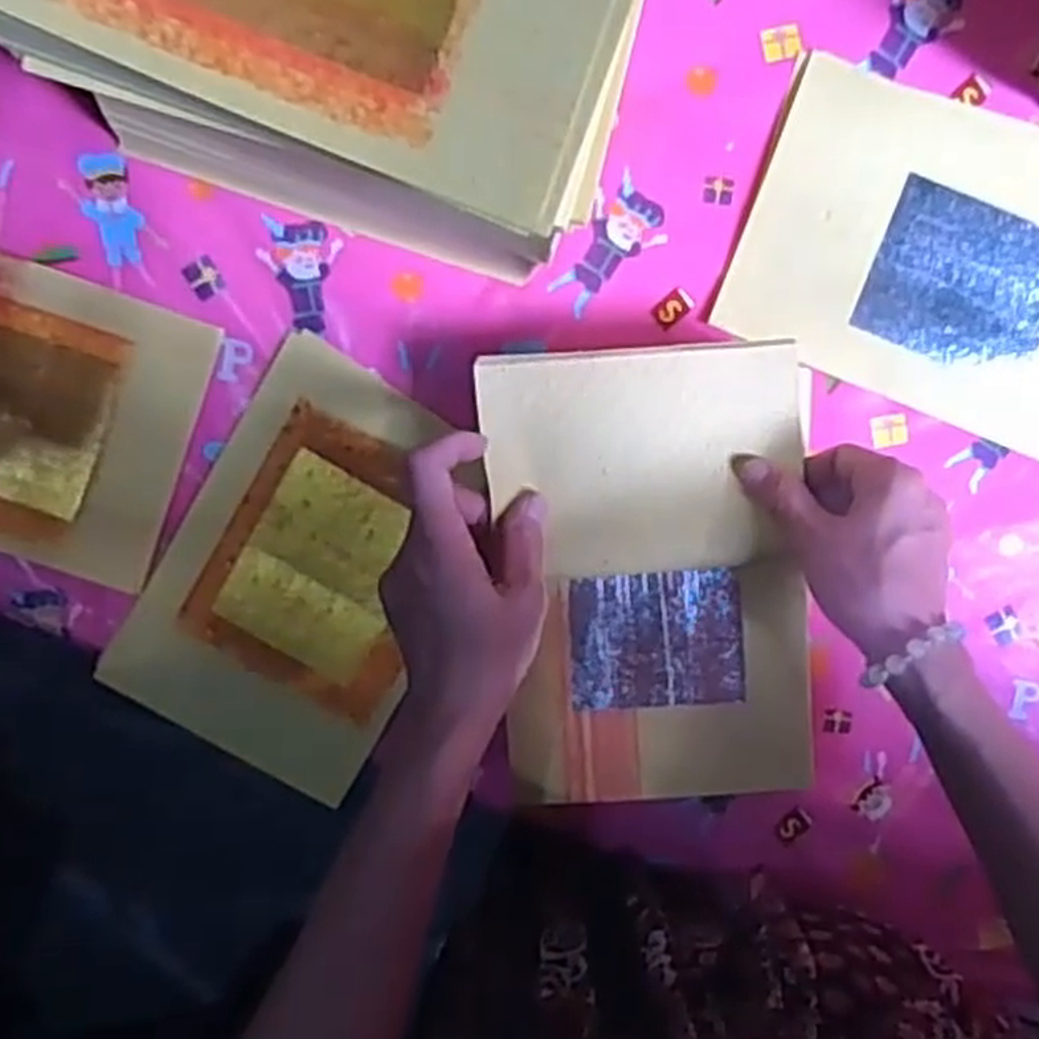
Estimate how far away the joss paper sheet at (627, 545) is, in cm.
52.3
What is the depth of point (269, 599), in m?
0.576
